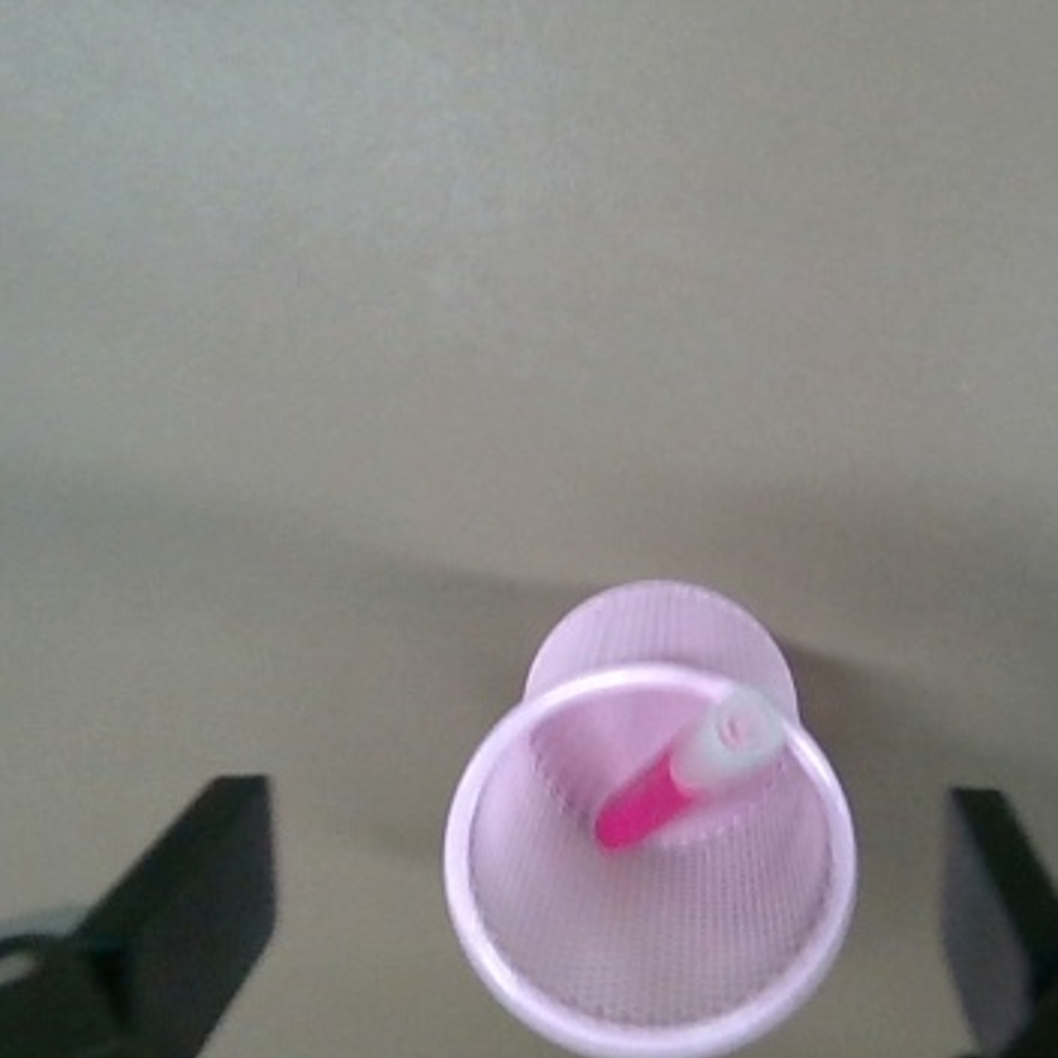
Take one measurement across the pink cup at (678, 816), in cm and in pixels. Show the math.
Physical size ≈ 9.1 cm
Opposite edges: (452, 919), (822, 751)
Size in the image = sqrt((822 - 452)^2 + (919 - 751)^2) = 406 px
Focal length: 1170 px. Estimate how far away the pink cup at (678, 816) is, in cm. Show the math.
Distance from the camera = focal length * physical size / size in the image = 1170 * 9.1 / 406 = 26.2 cm
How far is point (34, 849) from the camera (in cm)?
35.6
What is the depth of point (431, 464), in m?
0.345
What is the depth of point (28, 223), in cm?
34.0
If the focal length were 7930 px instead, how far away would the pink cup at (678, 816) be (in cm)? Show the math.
Distance from the camera = focal length * physical size / size in the image = 7930 * 9.1 / 406 = 177.7 cm
